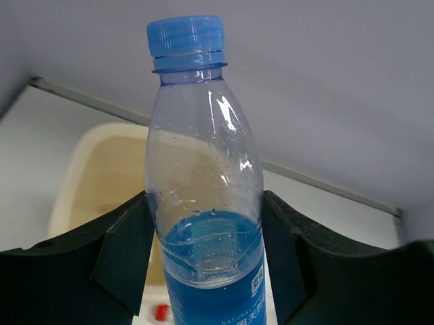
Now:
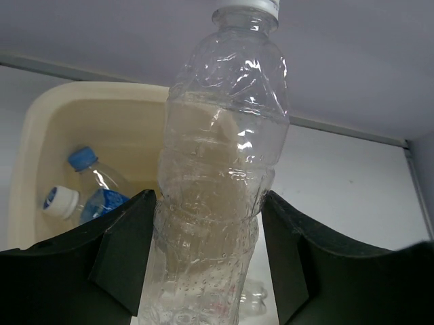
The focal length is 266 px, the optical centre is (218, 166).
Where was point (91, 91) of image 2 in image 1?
[127, 131]
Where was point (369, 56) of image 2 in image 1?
[361, 130]
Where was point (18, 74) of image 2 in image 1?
[65, 103]
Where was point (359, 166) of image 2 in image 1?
[349, 226]
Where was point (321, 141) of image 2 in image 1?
[316, 197]
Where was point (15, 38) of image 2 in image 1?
[71, 75]
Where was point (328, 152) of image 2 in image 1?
[321, 208]
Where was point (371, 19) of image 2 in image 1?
[361, 102]
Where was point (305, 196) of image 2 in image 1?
hidden
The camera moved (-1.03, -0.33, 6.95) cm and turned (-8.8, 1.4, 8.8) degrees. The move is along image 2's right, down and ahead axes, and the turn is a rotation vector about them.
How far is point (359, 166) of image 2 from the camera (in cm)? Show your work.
Same point in image 1: (349, 226)
Lens distortion: small
Without the rotation = (349, 226) rotated by (8.8, -1.4, -8.8) degrees = (343, 164)
Parallax in x = 343 - 359 = -16 px
Pixels from centre = 343 - 218 = 125 px
Depth = (focal length × move right - pixels from centre × move ahead) / parallax = (266 × (-1.03) - 125 × 6.95) / (-16) = (-273.98 - 868.75) / (-16) = -1142.73 / (-16) = 71.4 cm
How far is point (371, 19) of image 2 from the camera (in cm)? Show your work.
Same point in image 1: (361, 102)
Lens distortion: small
Without the rotation = (361, 102) rotated by (8.8, -1.4, -8.8) degrees = (345, 36)
Parallax in x = 345 - 371 = -26 px
Pixels from centre = 345 - 218 = 127 px
Depth = (focal length × move right - pixels from centre × move ahead) / parallax = (266 × (-1.03) - 127 × 6.95) / (-26) = (-273.98 - 882.65) / (-26) = -1156.63 / (-26) = 44.5 cm
